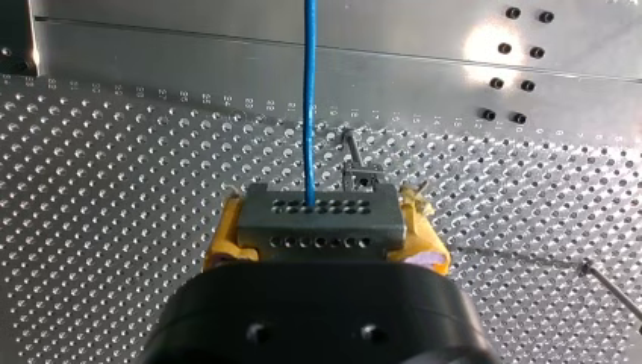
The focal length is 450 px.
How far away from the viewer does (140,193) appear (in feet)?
1.507

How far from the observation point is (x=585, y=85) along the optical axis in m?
0.425

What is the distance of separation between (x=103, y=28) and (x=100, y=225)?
196 millimetres

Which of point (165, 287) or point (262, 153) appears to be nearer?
point (262, 153)

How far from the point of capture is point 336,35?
0.405 meters

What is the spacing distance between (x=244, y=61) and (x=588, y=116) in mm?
330

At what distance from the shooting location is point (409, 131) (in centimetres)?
43.9

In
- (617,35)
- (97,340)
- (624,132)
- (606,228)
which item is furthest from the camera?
(97,340)

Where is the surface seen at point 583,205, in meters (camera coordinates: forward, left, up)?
(0.472, -0.273, -0.019)

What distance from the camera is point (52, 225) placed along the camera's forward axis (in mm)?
472

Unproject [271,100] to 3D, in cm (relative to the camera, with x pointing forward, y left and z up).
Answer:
(42.6, 4.5, 8.1)

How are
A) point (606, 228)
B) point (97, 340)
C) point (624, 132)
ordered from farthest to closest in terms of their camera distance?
point (97, 340)
point (606, 228)
point (624, 132)

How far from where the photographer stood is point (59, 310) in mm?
510

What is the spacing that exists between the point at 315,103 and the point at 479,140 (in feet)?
0.537

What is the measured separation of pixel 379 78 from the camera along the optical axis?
1.377 feet

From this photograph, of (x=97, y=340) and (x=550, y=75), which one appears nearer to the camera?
(x=550, y=75)

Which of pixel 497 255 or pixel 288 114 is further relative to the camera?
pixel 497 255

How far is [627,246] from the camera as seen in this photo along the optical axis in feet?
1.614

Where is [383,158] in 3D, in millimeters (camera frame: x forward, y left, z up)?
(449, -64, 29)

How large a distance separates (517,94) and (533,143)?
5.3 centimetres

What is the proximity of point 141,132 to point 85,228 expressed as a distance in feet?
0.413

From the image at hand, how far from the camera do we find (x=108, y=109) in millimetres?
427

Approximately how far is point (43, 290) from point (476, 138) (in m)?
0.488
